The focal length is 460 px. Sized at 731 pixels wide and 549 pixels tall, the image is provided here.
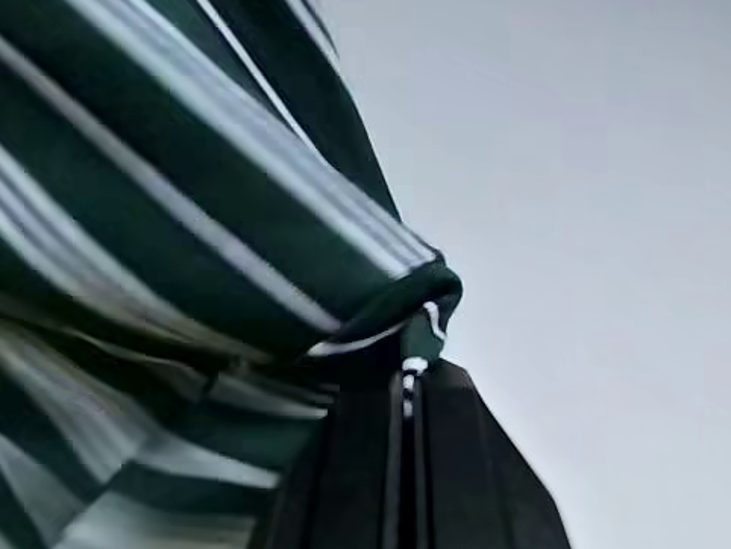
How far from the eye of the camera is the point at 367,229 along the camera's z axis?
0.287 feet

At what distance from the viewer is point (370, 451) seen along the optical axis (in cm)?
6.5

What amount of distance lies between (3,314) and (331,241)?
0.102 metres

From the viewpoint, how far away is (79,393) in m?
0.133

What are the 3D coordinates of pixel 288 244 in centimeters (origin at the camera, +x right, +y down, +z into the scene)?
(-1.4, -0.5, 9.0)

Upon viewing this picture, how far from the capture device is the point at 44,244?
117 millimetres

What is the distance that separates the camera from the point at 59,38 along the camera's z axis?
0.115 meters

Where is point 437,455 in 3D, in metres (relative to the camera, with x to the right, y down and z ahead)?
(0.010, 0.026, 0.063)

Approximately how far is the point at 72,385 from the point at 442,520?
11.9 cm

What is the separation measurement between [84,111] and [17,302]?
0.051 meters

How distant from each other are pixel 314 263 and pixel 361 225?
11 mm

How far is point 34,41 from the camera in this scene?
0.385ft

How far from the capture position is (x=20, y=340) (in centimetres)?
13.9

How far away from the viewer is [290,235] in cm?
9.0

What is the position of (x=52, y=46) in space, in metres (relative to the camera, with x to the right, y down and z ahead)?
(-0.069, -0.050, 0.116)

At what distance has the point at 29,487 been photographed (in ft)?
0.435

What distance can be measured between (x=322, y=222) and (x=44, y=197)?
73mm

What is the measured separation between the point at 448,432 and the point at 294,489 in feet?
0.076
